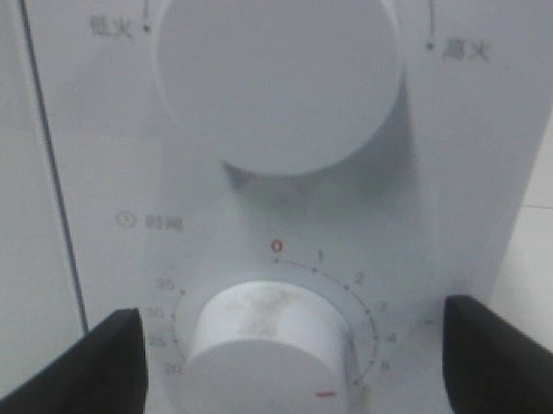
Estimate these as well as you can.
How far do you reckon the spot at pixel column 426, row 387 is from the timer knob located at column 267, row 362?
About 0.046 meters
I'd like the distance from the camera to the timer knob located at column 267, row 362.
About 0.114 meters
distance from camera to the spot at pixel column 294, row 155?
About 0.089 meters
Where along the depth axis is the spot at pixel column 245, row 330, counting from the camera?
About 0.114 meters
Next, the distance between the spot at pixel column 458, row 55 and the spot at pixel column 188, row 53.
About 0.045 meters
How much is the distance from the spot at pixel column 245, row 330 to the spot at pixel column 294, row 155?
About 0.043 meters
